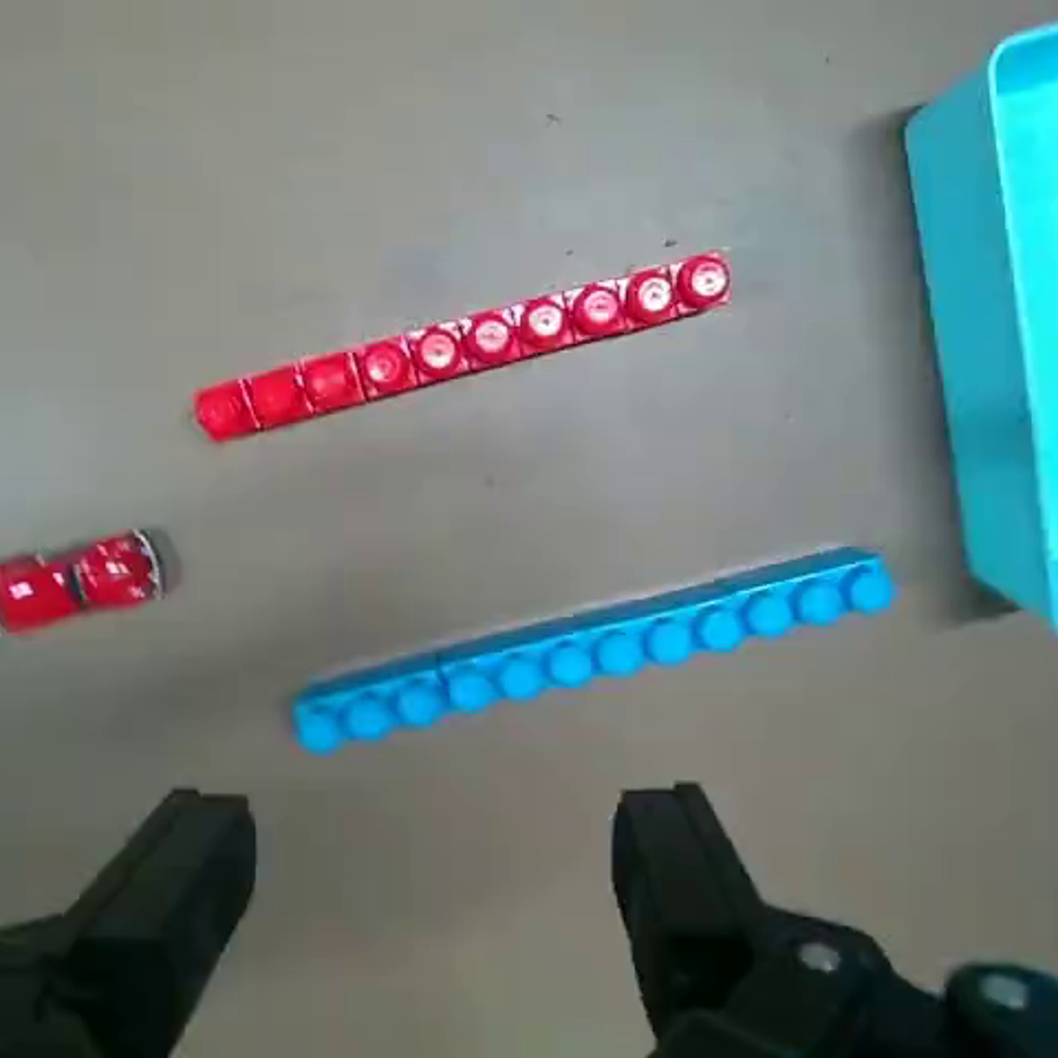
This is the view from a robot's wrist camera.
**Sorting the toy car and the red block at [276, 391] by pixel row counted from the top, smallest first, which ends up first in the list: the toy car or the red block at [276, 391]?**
the red block

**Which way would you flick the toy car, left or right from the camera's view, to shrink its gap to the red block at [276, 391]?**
right

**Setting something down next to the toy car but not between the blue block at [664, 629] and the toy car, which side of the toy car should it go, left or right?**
left

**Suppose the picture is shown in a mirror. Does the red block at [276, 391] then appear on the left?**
no

